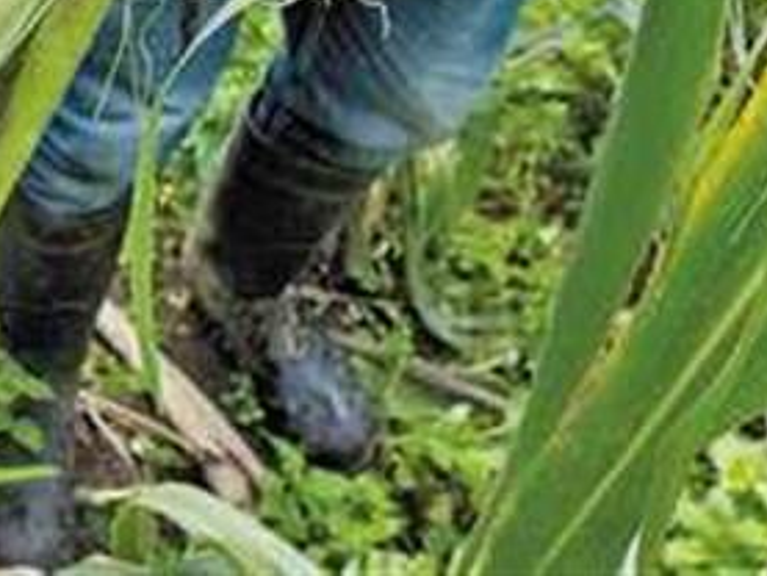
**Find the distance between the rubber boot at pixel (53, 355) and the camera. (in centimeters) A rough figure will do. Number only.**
285

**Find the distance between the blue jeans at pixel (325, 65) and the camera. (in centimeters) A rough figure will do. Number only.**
283

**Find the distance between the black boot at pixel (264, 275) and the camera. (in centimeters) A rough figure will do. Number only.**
302

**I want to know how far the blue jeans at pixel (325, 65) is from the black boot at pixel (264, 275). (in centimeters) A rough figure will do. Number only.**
27

